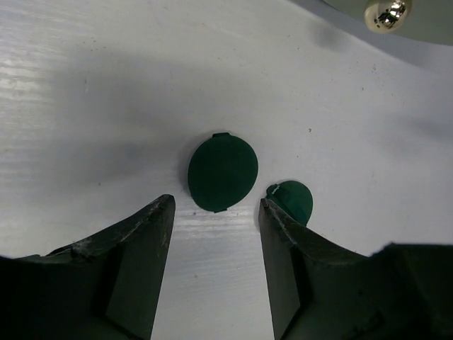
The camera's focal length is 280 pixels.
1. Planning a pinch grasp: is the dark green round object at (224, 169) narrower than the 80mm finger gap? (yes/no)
yes
